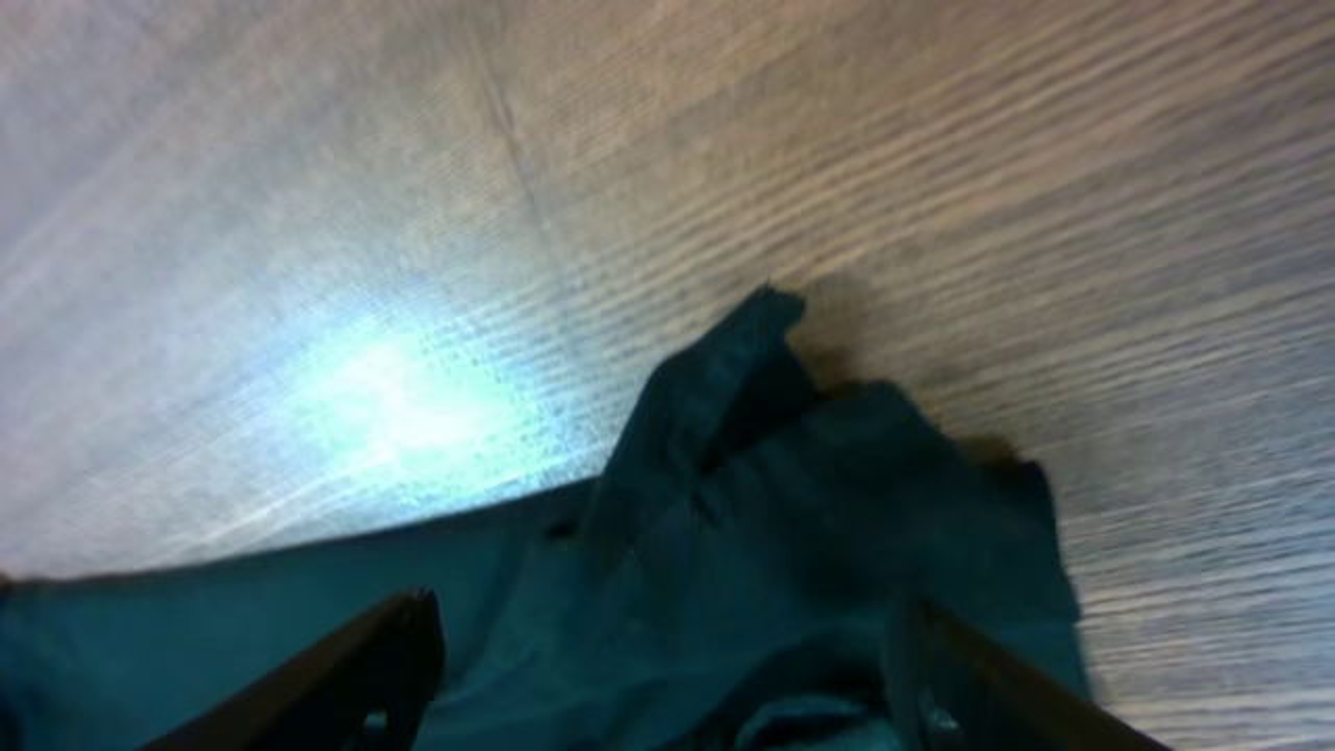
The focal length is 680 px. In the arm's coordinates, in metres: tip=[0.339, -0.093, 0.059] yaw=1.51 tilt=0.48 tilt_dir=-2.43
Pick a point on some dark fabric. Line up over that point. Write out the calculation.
Dark fabric: pixel (674, 595)
Spot straight below the gripper: (736, 528)
Offset right in the picture ≈ -0.012 m
Offset up in the picture ≈ -0.015 m
Picture right, in the arm's axes = (cos(yaw), sin(yaw)) = (cos(1.51), sin(1.51)) = (0.061, 0.998)
Picture up, in the arm's axes = (-sin(yaw), cos(yaw)) = (-0.998, 0.061)
Move = offset right · picture right + offset up · picture up = -0.012 · (0.061, 0.998) + (-0.015) · (-0.998, 0.061) = (0.014, -0.013) m
Target = tip + move = (0.339, -0.093) + (0.014, -0.013) = (0.353, -0.106) m
Length of the move = √(0.014² + (-0.013)²) = 0.019 m
Lined up before moving (within 0.02 m)? 0.019 < 0.02, so yes
